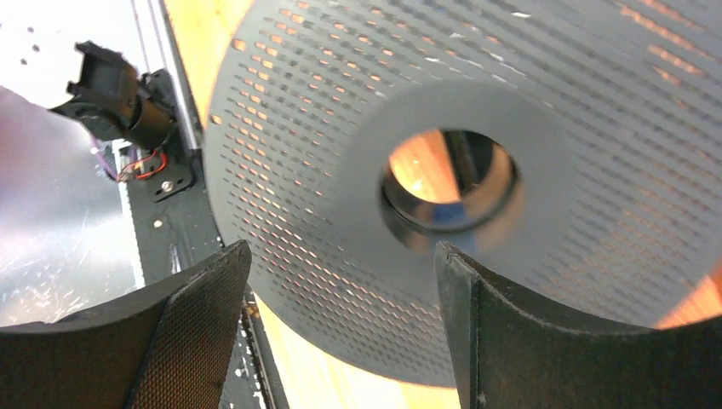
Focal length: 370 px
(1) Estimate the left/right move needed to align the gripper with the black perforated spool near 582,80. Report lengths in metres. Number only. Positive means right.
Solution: 0.075
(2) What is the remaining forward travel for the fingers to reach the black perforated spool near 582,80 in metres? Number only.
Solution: 0.020
